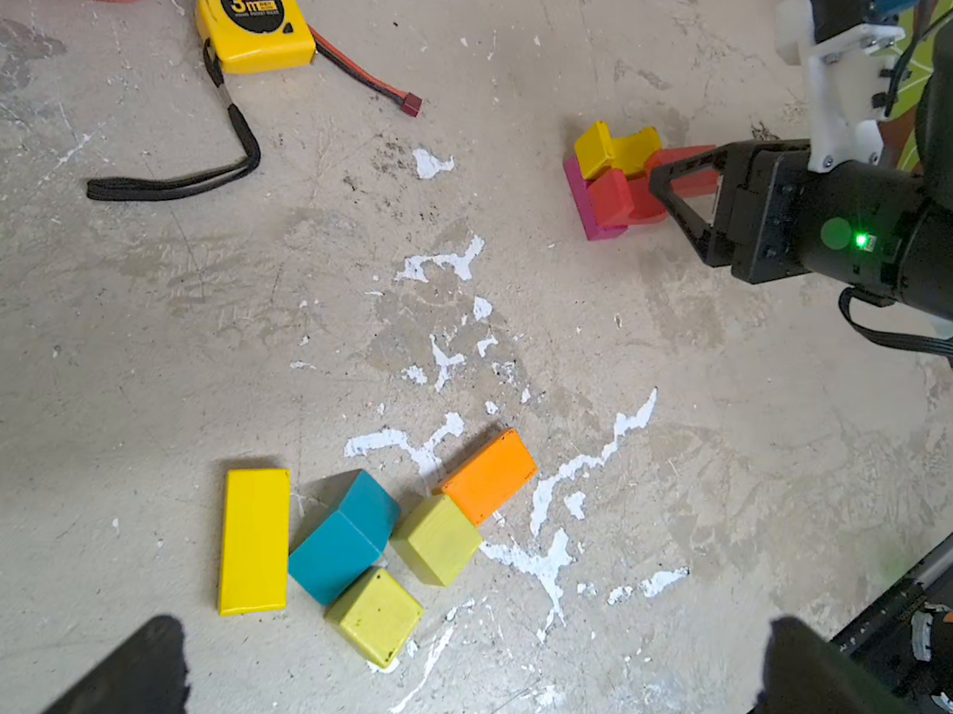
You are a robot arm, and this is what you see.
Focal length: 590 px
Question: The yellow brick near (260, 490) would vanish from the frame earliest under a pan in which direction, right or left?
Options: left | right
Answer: right

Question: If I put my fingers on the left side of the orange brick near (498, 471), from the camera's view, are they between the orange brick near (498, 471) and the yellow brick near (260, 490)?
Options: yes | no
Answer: yes

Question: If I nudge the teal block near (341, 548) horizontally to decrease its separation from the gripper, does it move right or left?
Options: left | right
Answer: right

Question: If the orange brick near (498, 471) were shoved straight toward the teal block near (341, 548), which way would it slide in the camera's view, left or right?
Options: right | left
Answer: left

